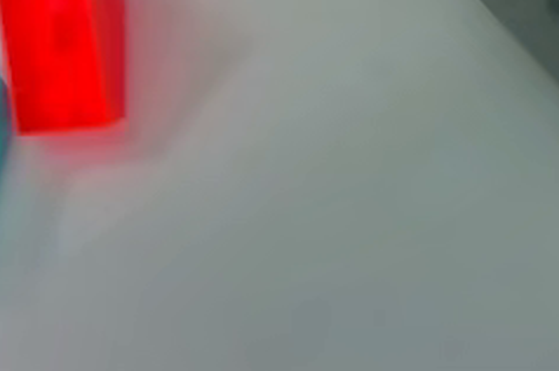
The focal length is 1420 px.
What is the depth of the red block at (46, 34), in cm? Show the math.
Physical span ~ 2.0 cm
Edges: (4, 41), (122, 24)
Span in the image = sqrt((122 - 4)**2 + (41 - 24)**2) = 119 px
Depth = focal length * physical span / span in the image = 1420 * 2.0 / 119 = 23.9 cm
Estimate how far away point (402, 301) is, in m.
0.22
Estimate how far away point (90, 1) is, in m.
0.23
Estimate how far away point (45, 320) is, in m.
0.23
